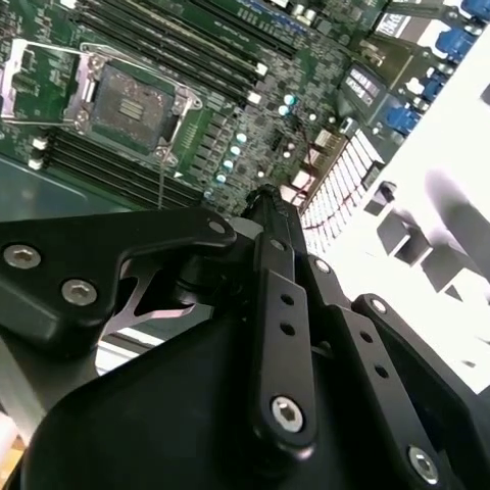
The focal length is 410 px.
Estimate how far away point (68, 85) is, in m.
0.33
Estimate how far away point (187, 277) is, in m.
0.11
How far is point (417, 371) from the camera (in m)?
0.10
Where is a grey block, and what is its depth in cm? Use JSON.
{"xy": [393, 232], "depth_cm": 38.3}
